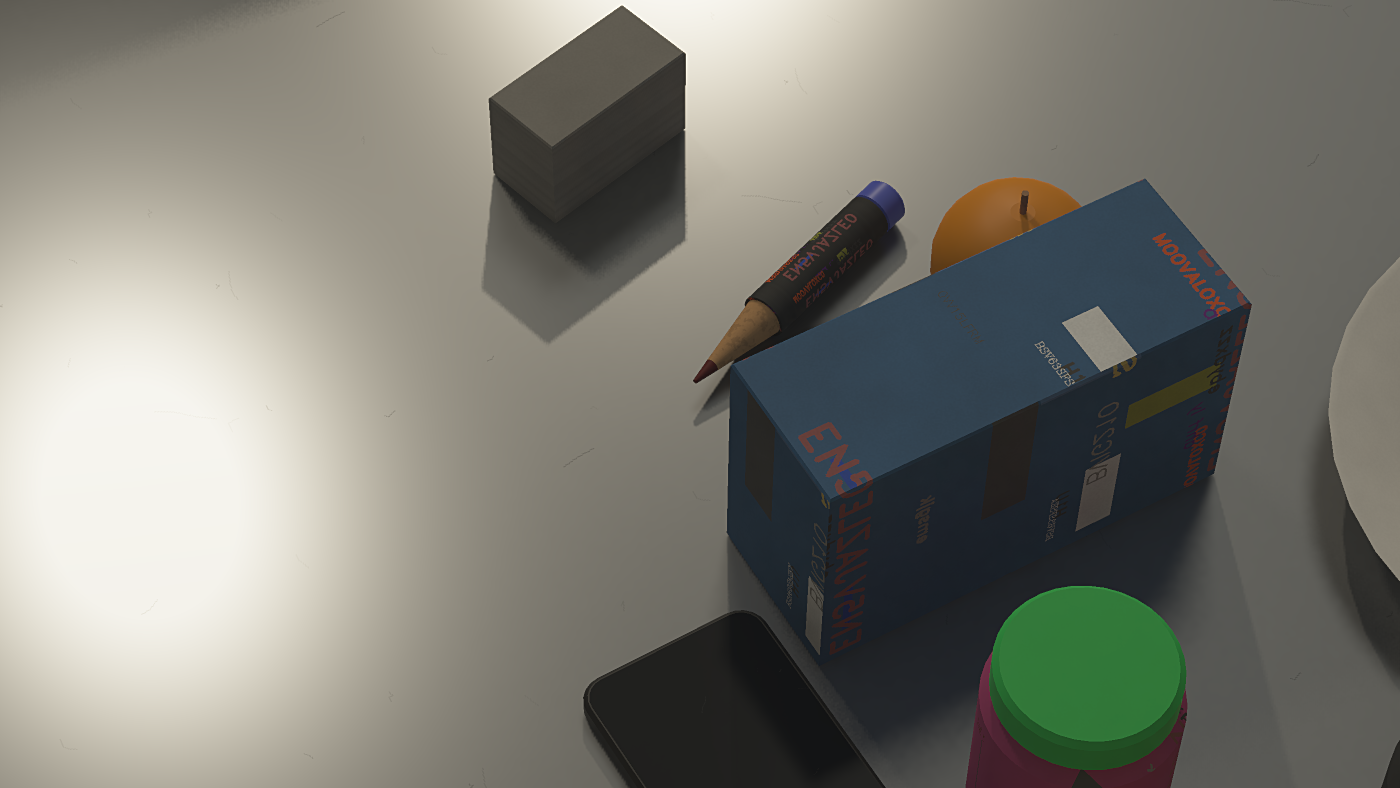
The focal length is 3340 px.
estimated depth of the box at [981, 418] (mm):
1049
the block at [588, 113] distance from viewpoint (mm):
1196
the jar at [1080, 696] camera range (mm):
978
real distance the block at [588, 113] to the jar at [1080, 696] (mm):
326
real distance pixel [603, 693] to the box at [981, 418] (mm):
156
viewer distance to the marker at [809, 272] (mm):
1186
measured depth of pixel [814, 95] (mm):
1258
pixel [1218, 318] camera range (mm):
1074
